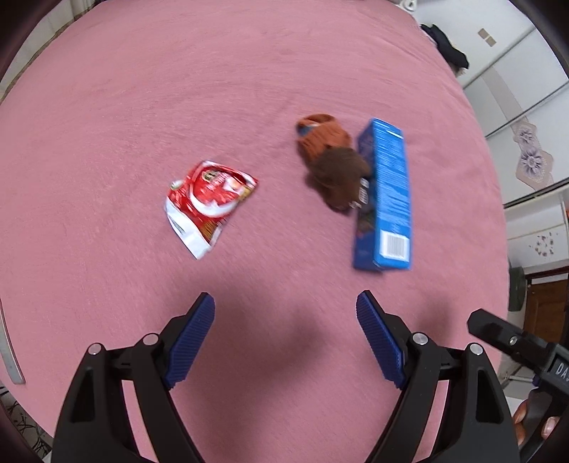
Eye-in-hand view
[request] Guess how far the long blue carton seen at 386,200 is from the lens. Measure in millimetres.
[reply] I'd estimate 202 millimetres.
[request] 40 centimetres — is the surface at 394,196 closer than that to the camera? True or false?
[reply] True.
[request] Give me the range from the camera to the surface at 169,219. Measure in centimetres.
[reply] 19.2 centimetres.
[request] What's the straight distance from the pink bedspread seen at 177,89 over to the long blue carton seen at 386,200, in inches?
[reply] 12.0 inches or so.
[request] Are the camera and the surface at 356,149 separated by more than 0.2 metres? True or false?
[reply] True.
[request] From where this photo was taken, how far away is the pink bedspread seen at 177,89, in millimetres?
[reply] That's 226 millimetres.
